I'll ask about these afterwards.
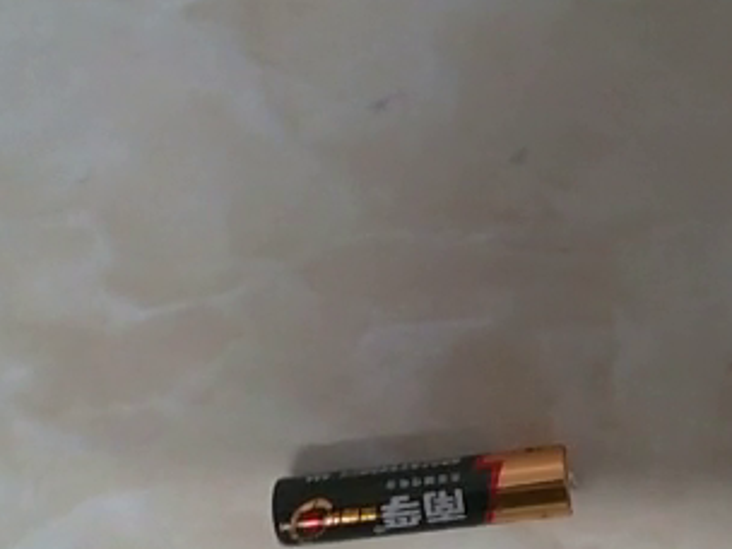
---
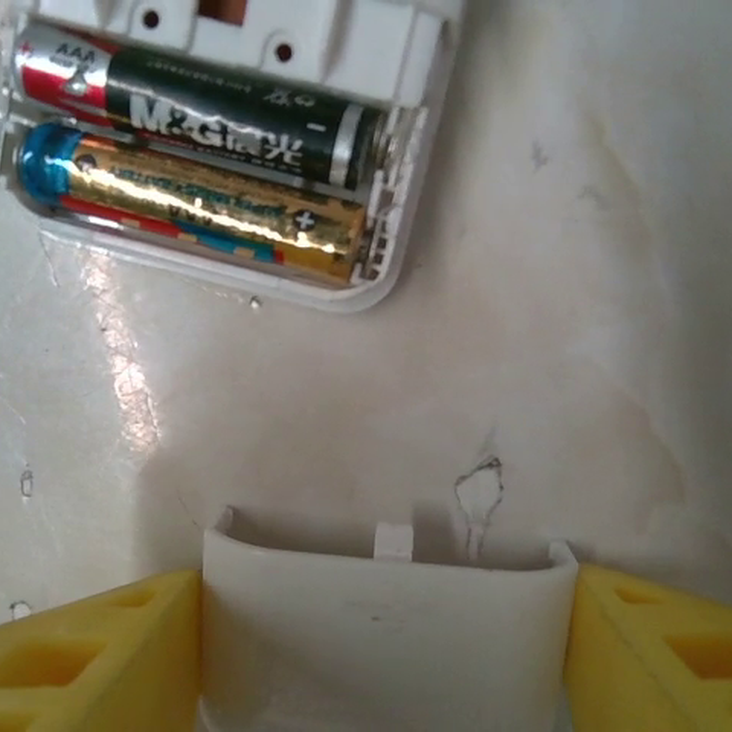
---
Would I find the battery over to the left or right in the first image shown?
Right.
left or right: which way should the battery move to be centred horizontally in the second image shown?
Right.
